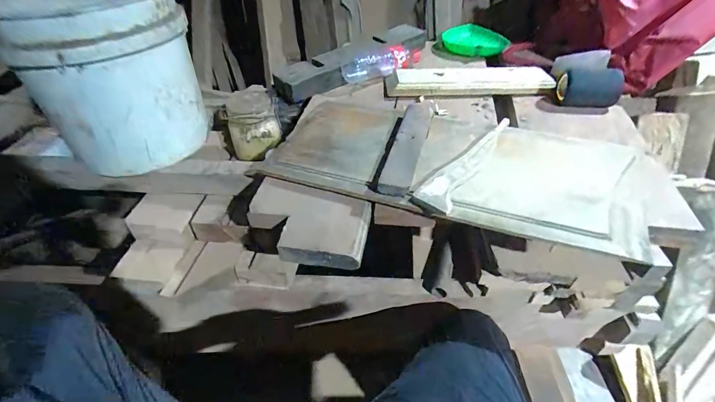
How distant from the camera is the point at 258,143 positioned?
79.8 cm

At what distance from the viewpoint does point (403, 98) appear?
79.9 centimetres

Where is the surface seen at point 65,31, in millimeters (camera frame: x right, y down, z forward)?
(-427, -247, 523)

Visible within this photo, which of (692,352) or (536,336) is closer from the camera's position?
(536,336)

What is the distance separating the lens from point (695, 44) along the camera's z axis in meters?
0.705

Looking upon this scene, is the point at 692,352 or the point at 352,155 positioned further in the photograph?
the point at 692,352

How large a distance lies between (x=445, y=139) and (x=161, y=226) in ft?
1.815

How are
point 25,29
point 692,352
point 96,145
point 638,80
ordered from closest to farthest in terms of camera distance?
point 25,29 → point 96,145 → point 638,80 → point 692,352

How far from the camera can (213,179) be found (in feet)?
2.300

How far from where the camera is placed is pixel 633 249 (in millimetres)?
464

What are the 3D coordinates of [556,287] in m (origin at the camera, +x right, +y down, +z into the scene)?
(0.342, 0.148, 0.616)

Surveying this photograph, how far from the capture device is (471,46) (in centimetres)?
95.2

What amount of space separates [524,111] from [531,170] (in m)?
0.263

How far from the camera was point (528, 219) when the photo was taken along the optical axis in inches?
19.17

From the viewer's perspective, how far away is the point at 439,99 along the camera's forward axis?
2.626 ft

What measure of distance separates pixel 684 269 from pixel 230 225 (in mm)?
1038

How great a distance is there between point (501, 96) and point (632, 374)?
0.775 m

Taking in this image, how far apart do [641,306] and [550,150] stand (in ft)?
1.148

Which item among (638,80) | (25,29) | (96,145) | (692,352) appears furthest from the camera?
(692,352)

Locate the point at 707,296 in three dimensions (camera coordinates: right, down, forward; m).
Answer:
(0.848, 0.231, 0.869)

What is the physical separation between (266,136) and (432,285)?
47.8cm

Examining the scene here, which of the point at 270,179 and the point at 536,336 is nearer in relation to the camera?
the point at 270,179

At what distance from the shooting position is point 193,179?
707 mm
